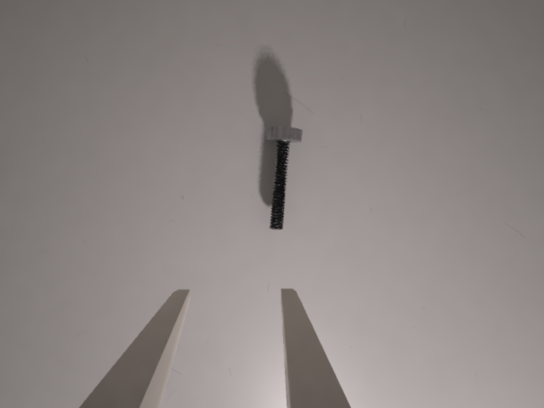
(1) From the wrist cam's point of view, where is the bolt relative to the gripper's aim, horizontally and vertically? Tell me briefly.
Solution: Just 1 inch to the right and 1 inch up.
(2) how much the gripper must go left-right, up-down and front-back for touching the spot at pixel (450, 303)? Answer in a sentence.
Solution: You'd move 5 inches to the right, 3 inches down and 3 inches forward.
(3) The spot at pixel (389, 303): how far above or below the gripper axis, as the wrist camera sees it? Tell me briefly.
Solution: Roughly 3 inches down.
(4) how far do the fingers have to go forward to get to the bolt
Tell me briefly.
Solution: Approx. 3 inches.
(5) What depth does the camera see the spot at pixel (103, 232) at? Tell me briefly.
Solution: Its depth is about 6 inches.
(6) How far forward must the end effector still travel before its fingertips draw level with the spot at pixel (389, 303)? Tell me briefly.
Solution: Approx. 3 inches.
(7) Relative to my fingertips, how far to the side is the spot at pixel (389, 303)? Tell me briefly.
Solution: Estimate: 4 inches to the right.
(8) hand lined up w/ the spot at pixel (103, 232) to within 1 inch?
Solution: No.
